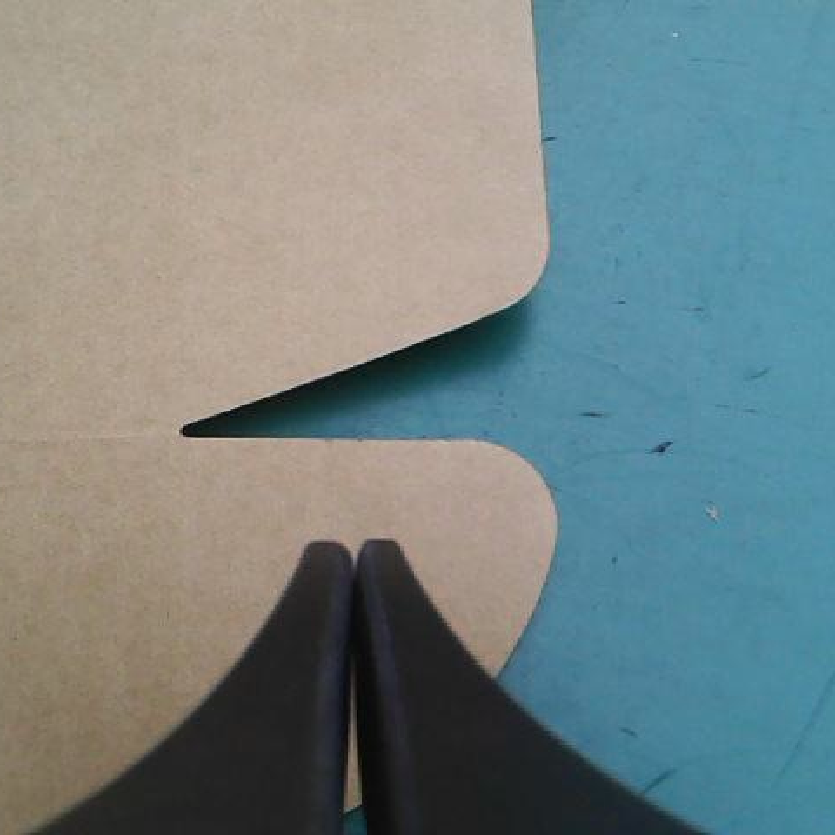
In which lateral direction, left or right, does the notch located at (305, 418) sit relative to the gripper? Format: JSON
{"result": "left"}
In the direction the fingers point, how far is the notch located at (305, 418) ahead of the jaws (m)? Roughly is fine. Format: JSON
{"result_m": 0.11}
